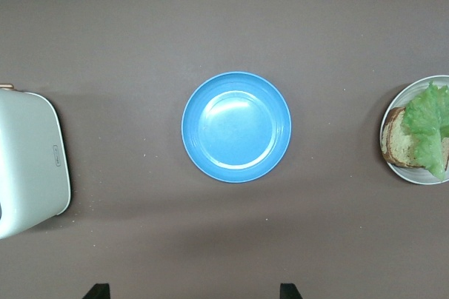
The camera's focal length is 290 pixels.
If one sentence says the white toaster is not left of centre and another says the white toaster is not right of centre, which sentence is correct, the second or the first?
the second
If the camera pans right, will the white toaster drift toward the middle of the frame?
no
